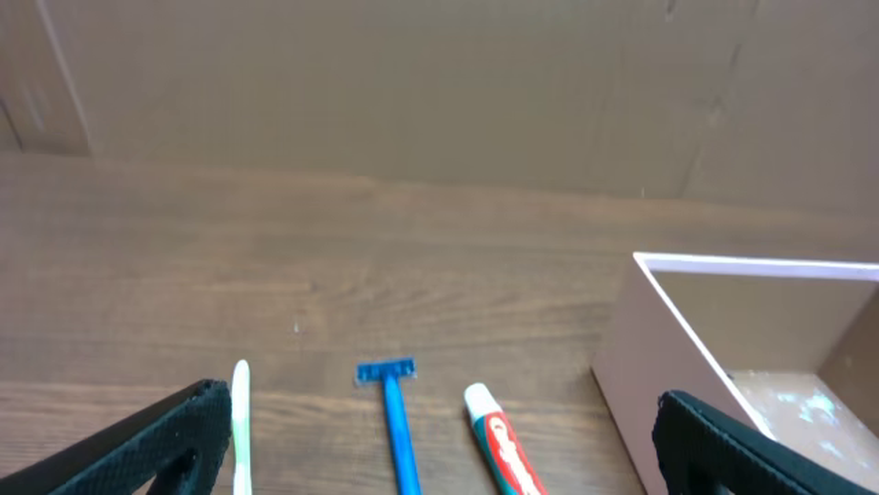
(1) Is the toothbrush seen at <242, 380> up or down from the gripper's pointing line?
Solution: down
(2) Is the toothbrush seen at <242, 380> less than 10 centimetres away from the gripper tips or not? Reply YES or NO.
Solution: NO
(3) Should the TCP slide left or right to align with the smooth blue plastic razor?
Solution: left
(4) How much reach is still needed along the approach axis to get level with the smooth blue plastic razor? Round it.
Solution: 16 centimetres
